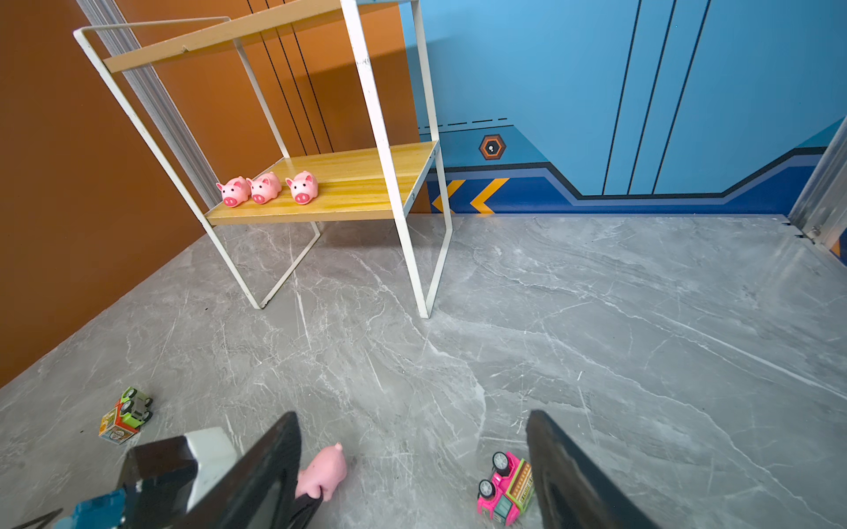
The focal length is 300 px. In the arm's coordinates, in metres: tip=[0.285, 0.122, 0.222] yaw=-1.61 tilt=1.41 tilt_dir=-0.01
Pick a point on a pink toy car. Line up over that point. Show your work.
Pink toy car: pixel (504, 497)
Where the gripper would land: below the picture
Gap right in the picture ≈ 0.037 m
Gap up in the picture ≈ 0.033 m
Picture right, in the arm's axes = (cos(yaw), sin(yaw)) = (cos(-1.61), sin(-1.61)) = (-0.039, -0.999)
Picture up, in the arm's axes = (-sin(yaw), cos(yaw)) = (0.999, -0.039)
Move = gap right × picture right + gap up × picture up = 0.037 × (-0.039, -0.999) + 0.033 × (0.999, -0.039) = (0.032, -0.038) m
New position = tip + move = (0.285, 0.122) + (0.032, -0.038) = (0.317, 0.084) m
Length of the move = √(0.032² + (-0.038)²) = 0.050 m
Lined up before moving (within 0.02 m)? 0.050 ≥ 0.02, so no
